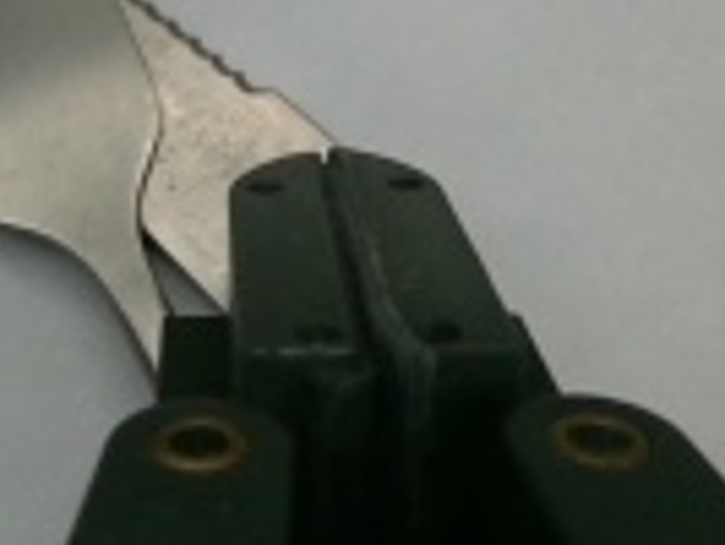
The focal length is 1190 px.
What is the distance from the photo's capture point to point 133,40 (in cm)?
12.1

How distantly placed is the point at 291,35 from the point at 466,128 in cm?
2.1

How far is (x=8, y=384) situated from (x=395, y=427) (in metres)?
0.05

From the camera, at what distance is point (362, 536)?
78 mm

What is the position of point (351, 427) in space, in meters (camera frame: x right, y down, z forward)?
(-0.001, 0.010, 0.077)

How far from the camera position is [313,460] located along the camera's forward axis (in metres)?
0.08

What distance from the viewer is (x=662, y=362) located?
0.12 m

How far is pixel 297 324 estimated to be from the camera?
3.09 inches

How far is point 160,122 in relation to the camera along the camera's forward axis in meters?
0.12

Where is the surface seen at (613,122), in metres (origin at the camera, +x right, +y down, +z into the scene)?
(0.027, -0.016, 0.131)

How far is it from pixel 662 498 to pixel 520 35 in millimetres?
76

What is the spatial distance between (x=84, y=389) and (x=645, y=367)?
0.06 meters

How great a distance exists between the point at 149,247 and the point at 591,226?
0.05 m

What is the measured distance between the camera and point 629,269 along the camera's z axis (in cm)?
12.7

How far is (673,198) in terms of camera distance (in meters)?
0.13

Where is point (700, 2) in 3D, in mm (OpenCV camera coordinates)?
(38, -31, 138)

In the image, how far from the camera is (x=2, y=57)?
117mm

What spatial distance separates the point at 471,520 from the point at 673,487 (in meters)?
0.01
